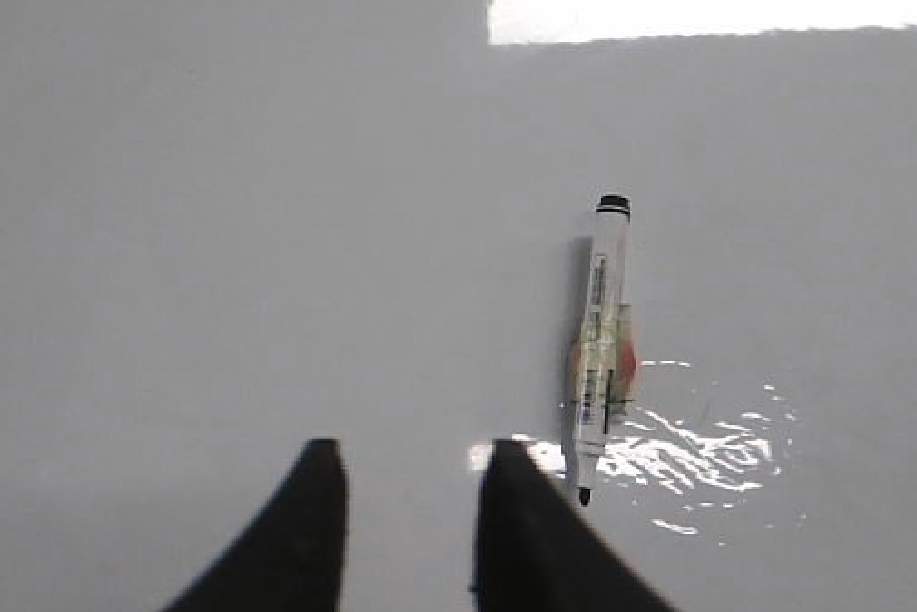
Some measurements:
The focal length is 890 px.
sideways move needed to align with the marker?
Answer:
right 8.7cm
How far must you still advance to be level with the marker?
Answer:
about 25.3cm
